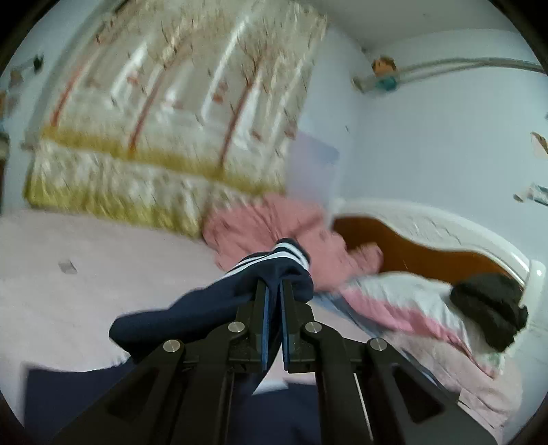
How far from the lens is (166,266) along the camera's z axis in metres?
0.685

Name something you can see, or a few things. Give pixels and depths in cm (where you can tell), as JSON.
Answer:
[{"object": "wooden headboard", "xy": [428, 253], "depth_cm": 83.6}, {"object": "pink bed sheet", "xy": [68, 291]}, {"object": "black cloth", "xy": [489, 308]}, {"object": "tree-patterned curtain", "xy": [177, 113], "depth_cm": 87.7}]

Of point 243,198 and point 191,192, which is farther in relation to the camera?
point 243,198

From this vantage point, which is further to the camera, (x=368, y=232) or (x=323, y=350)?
(x=368, y=232)

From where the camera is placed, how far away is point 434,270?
784 mm

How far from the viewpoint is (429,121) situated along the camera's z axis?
926 millimetres

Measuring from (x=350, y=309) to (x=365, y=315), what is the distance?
0.084 meters

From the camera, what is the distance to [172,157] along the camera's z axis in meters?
0.928

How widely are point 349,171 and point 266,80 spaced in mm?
891

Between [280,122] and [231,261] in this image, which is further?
[280,122]

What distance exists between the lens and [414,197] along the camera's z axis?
100.8 centimetres

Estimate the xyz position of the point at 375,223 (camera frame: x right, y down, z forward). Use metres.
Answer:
(0.609, -0.047, 1.158)

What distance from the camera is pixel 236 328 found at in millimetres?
73

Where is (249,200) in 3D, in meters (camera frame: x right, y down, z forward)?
(-0.139, -0.172, 1.193)

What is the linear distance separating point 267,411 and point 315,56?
6.146ft

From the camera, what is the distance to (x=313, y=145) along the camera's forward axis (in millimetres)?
1362

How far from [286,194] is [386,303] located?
3.094 ft

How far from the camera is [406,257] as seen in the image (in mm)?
937
